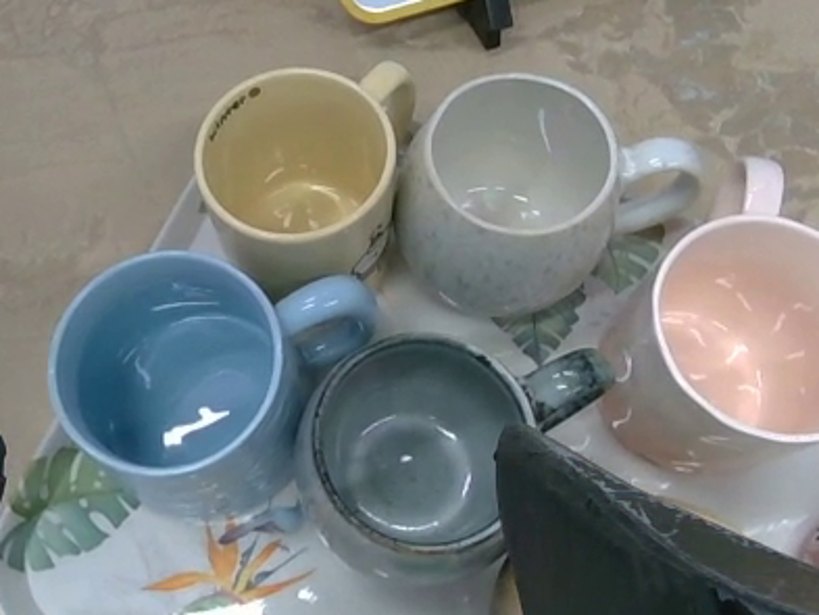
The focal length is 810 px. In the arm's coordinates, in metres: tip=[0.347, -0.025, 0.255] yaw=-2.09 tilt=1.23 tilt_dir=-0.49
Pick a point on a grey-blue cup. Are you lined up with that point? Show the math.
Grey-blue cup: pixel (403, 424)
Where the gripper would land, going straight down: (312, 566)
Error right in the picture ≈ 0.042 m
Error up in the picture ≈ 0.059 m
Picture right, in the arm's axes = (cos(yaw), sin(yaw)) = (cos(-2.09), sin(-2.09)) = (-0.496, -0.868)
Picture up, in the arm's axes = (-sin(yaw), cos(yaw)) = (0.868, -0.496)
Move = error right · picture right + error up · picture up = 0.042 · (-0.496, -0.868) + 0.059 · (0.868, -0.496) = (0.030, -0.066) m
Goal = tip + move = (0.347, -0.025) + (0.030, -0.066) = (0.377, -0.091) m
Distance to move = √(0.030² + (-0.066)²) = 0.072 m
Lined up (within 0.02 m)? 0.072 ≥ 0.02, so no
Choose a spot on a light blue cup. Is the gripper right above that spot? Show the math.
Light blue cup: pixel (178, 365)
Where the gripper would land, going straight down: (312, 566)
Error right in the picture ≈ -0.061 m
Error up in the picture ≈ 0.090 m
Picture right, in the arm's axes = (cos(yaw), sin(yaw)) = (cos(-2.09), sin(-2.09)) = (-0.496, -0.868)
Picture up, in the arm's axes = (-sin(yaw), cos(yaw)) = (0.868, -0.496)
Move = error right · picture right + error up · picture up = -0.061 · (-0.496, -0.868) + 0.090 · (0.868, -0.496) = (0.108, 0.008) m
Goal = tip + move = (0.347, -0.025) + (0.108, 0.008) = (0.455, -0.017) m
Distance to move = √(0.108² + 0.008²) = 0.108 m
Lined up (within 0.02 m)? 0.108 ≥ 0.02, so no
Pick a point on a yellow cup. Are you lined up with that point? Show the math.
Yellow cup: pixel (296, 146)
Where the gripper would land, going straight down: (312, 566)
Error right in the picture ≈ -0.001 m
Error up in the picture ≈ 0.176 m
Picture right, in the arm's axes = (cos(yaw), sin(yaw)) = (cos(-2.09), sin(-2.09)) = (-0.496, -0.868)
Picture up, in the arm's axes = (-sin(yaw), cos(yaw)) = (0.868, -0.496)
Move = error right · picture right + error up · picture up = -0.001 · (-0.496, -0.868) + 0.176 · (0.868, -0.496) = (0.153, -0.086) m
Goal = tip + move = (0.347, -0.025) + (0.153, -0.086) = (0.500, -0.111) m
Distance to move = √(0.153² + (-0.086)²) = 0.176 m
Lined up (within 0.02 m)? 0.176 ≥ 0.02, so no
